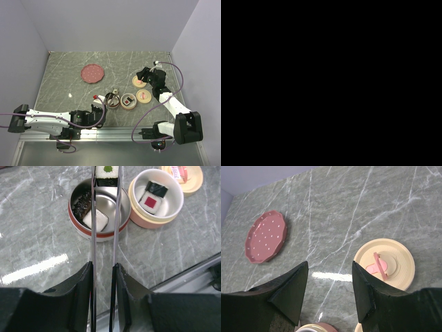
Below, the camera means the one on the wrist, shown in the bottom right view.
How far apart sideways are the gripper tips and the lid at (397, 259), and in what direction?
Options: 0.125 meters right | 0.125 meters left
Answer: 0.125 meters right
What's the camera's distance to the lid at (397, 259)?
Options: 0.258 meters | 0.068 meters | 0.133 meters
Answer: 0.258 meters
